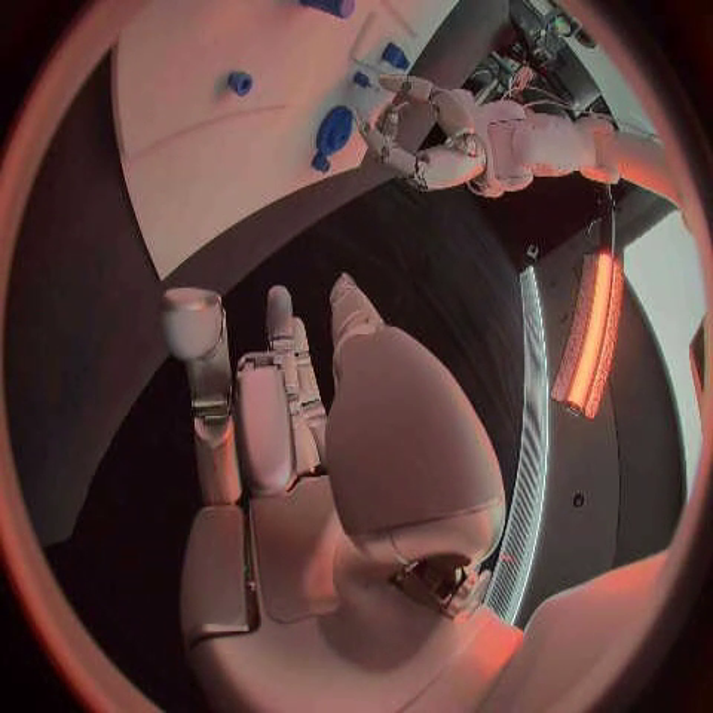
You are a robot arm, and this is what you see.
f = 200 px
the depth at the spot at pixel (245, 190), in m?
0.18 metres, roughly.
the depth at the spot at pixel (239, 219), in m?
0.20 metres, roughly.
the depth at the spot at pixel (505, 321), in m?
1.50 metres, roughly.
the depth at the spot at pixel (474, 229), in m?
1.70 metres, roughly.
